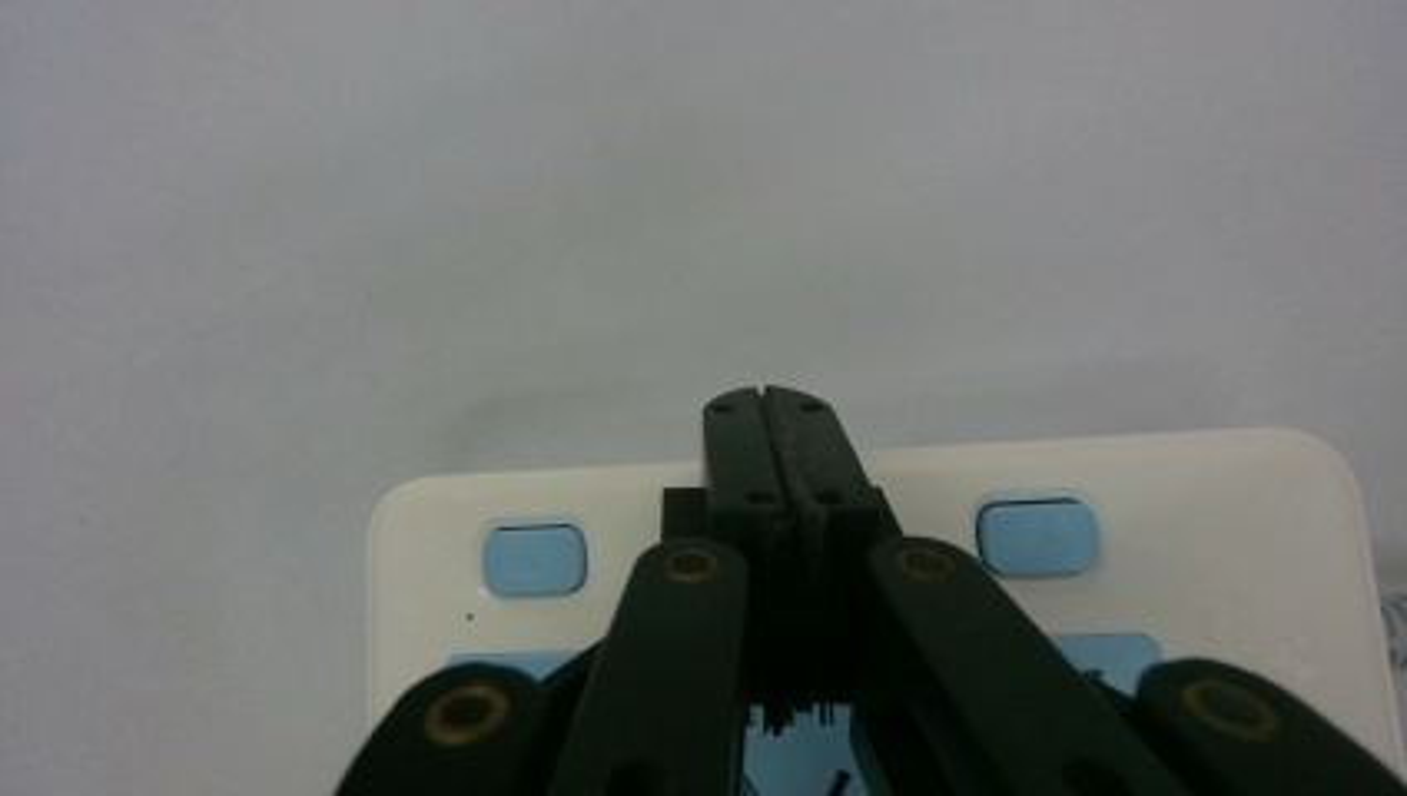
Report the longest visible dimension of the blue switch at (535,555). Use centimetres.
1.8 cm
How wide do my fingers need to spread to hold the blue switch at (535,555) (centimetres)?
1.2 cm
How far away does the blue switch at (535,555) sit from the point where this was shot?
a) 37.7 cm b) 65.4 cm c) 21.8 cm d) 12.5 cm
d) 12.5 cm
